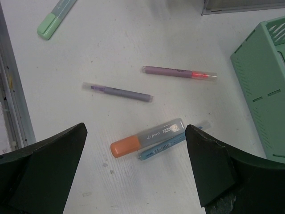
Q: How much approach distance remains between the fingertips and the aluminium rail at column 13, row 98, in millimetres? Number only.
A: 136
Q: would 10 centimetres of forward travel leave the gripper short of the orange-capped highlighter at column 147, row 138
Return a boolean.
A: false
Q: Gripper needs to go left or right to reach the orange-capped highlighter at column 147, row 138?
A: right
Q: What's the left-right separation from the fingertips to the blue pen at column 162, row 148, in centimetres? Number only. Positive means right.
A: 3.6
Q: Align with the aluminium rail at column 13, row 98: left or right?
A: left
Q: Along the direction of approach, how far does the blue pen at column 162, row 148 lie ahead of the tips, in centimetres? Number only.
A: 4.0
